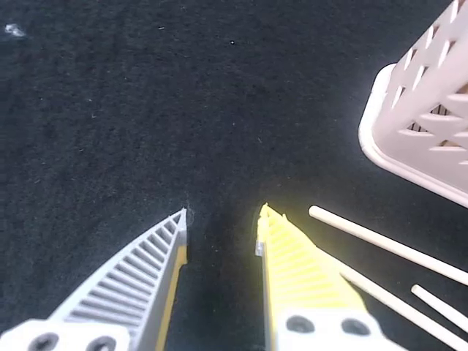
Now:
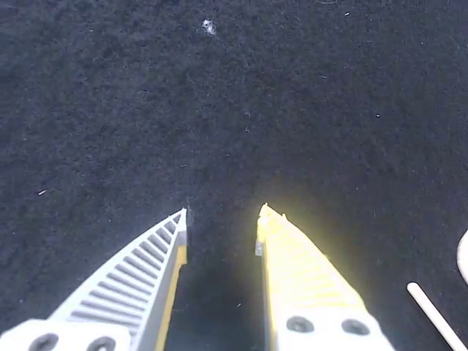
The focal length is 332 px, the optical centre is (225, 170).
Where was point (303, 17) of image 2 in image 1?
out of view
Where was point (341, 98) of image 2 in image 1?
[188, 44]
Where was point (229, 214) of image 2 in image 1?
[107, 205]
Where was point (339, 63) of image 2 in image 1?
[175, 11]
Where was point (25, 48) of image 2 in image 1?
out of view
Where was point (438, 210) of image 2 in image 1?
[324, 109]
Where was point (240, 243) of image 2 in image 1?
[128, 227]
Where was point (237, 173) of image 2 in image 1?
[102, 162]
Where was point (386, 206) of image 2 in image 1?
[269, 128]
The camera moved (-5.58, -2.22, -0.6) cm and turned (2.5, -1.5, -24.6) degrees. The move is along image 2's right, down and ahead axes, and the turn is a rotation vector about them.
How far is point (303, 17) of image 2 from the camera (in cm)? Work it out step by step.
In image 1: out of view, so can't triangulate
Depth by eye ≈ 21.3 cm
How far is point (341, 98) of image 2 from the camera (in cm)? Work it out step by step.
In image 1: (188, 44)
Lens distortion: small
Without the rotation = (188, 44) rotated by (-2.5, 1.5, 24.6) degrees = (249, 58)
Shift in x = 249 − 341 = -92 px
Pixels from centre = 249 − 225 = 24 px
Depth = (focal length × move right − pixels from centre × move ahead) ÷ shift = (332 × (-5.58) − 24 × (-0.6)) ÷ (-92) = (-1852.56 − (-14.4)) ÷ (-92) = -1838.16 ÷ (-92) = 20.0 cm
